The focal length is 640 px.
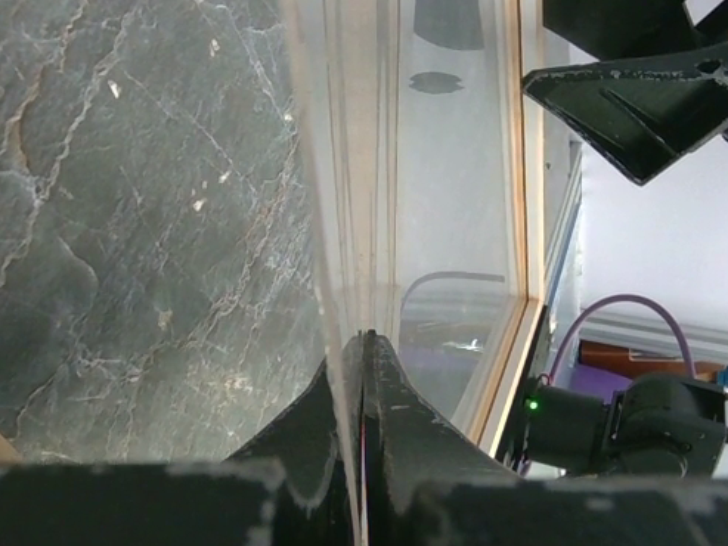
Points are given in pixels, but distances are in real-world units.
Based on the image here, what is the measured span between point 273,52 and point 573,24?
0.266 metres

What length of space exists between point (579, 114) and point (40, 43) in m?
0.267

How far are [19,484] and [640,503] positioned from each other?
1.26 inches

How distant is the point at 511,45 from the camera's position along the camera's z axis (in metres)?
0.337

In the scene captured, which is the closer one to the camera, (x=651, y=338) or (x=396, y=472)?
(x=396, y=472)

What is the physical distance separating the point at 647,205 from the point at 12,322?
713mm

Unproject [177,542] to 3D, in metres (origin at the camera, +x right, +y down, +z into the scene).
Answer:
(-0.009, 0.013, 0.031)

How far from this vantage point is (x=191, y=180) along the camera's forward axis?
0.459ft

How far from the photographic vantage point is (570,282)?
0.732 m

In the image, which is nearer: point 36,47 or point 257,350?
point 36,47

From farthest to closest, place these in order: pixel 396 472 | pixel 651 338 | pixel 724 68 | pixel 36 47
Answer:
pixel 651 338 → pixel 724 68 → pixel 36 47 → pixel 396 472

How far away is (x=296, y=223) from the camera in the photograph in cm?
18.2

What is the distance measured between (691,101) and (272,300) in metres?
0.234

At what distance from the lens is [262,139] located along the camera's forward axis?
161 mm

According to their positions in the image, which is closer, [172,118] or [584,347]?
[172,118]

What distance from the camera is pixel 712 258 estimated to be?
2.382ft

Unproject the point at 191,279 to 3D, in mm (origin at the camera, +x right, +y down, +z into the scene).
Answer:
(-39, 1, 145)

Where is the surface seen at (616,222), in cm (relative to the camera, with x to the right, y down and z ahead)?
(29.3, -5.9, 73.7)

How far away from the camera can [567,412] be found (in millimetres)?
492

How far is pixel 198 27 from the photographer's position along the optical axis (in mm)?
135

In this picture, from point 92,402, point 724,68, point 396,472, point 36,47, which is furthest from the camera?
point 724,68

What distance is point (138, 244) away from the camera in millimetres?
129

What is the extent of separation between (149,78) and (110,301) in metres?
0.044
